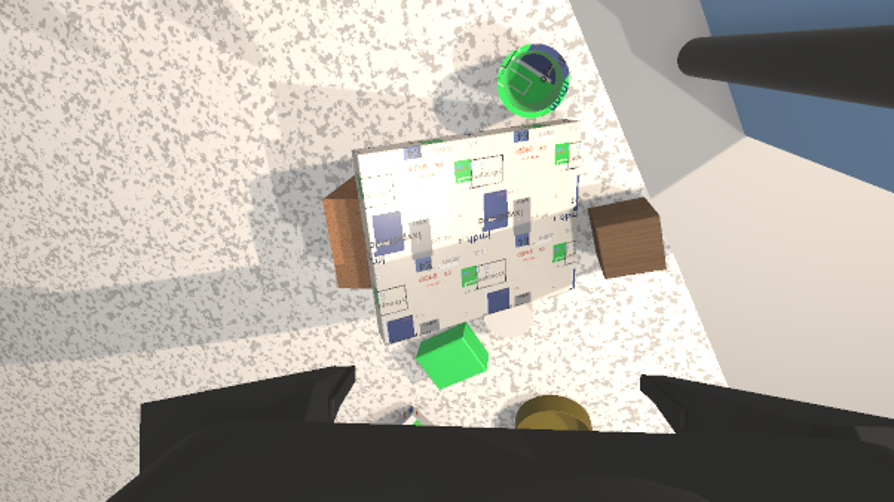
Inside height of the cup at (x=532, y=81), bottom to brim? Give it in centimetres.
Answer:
4.0
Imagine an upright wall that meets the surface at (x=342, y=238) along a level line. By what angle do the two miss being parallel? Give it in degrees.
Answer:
90
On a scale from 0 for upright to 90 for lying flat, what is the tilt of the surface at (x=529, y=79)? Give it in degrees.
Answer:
90
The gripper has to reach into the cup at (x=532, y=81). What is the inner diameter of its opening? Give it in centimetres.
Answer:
4.4
